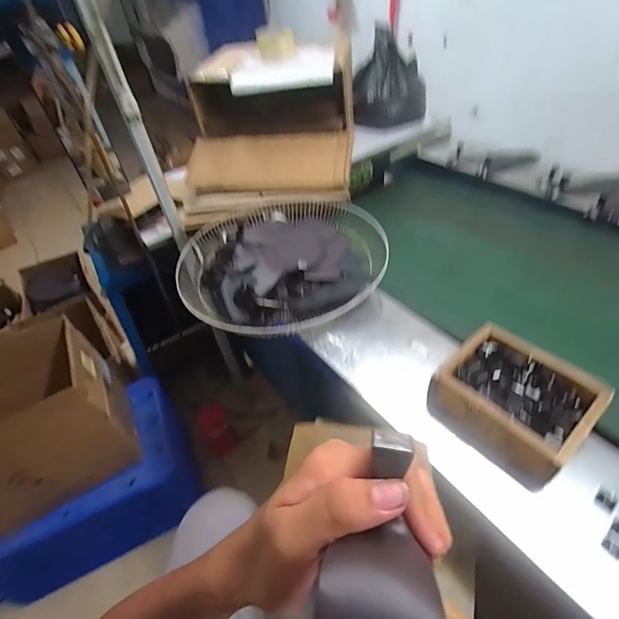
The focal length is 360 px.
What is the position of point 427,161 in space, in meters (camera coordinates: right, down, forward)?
(0.398, -0.497, 1.208)

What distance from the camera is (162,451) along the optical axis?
3.645 ft

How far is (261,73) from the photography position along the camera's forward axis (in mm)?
983

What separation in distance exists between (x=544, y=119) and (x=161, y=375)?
2.215 m

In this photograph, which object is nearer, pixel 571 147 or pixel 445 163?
pixel 445 163

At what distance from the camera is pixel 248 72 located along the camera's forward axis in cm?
98.8

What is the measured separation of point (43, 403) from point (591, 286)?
1194 millimetres

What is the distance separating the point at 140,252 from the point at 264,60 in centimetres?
66.5

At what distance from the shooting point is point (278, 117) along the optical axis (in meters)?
0.970

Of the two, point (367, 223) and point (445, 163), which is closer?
point (367, 223)

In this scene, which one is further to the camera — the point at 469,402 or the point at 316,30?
the point at 316,30

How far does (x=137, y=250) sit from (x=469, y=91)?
1779 mm

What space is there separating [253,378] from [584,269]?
49.14 inches

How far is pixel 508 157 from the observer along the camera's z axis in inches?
40.04

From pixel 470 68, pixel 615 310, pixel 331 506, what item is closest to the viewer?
pixel 331 506

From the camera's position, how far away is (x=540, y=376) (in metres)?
0.514

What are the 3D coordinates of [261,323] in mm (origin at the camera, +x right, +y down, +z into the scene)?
(-86, 25, 643)

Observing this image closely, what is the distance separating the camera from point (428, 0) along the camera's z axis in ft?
5.827

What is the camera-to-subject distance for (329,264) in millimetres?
772

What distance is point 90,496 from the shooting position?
3.258 ft

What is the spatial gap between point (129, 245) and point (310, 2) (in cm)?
215.5

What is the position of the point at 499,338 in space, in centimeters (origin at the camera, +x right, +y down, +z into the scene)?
(29.8, 4.5, 56.2)

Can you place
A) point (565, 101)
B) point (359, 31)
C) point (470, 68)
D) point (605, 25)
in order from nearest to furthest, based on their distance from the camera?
point (605, 25) → point (565, 101) → point (470, 68) → point (359, 31)
